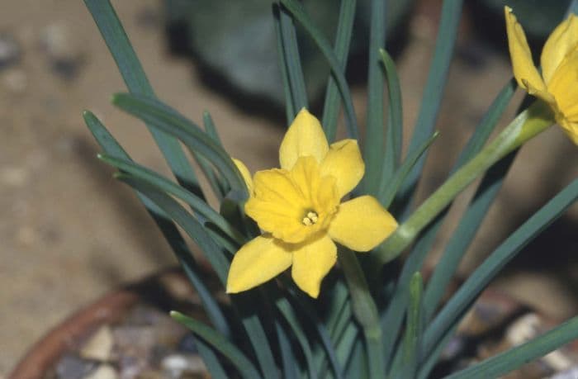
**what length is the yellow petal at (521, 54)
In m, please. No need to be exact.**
~0.02 m

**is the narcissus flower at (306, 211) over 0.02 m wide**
Yes

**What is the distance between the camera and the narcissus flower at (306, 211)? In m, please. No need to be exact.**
~0.29 m

